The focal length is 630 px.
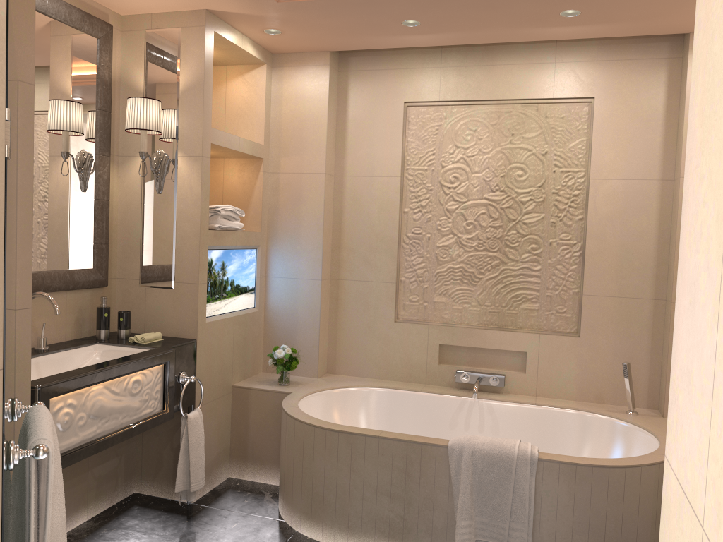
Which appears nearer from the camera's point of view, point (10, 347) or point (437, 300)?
point (10, 347)

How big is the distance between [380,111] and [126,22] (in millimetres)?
1473

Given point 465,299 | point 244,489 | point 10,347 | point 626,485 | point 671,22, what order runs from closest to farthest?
point 10,347
point 626,485
point 671,22
point 244,489
point 465,299

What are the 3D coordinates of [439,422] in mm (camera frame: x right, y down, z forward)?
(440, 855, 3534)

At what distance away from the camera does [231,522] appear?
303cm

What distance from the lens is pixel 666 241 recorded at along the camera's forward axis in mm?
3345

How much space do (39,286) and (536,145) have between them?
2.66 m

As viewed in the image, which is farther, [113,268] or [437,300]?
[437,300]

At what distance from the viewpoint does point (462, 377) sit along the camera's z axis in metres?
3.61

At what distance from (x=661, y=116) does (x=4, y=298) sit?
3.29m

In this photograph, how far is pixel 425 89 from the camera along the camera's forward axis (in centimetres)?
369

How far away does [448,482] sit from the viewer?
267cm

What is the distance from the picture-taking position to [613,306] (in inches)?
135

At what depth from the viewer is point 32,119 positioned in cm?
177

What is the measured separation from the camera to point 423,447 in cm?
270

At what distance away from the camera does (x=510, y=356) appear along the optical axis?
3.65 meters

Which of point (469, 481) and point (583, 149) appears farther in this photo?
point (583, 149)

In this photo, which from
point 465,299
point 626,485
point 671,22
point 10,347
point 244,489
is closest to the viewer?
point 10,347

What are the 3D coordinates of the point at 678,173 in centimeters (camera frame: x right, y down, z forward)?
(163, -50, 321)

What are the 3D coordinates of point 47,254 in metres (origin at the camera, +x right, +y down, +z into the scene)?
(-1.41, -0.07, 2.82)

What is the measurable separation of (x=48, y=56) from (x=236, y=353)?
177cm

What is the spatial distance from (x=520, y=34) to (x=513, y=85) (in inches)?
12.9

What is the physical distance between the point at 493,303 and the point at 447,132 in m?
1.04
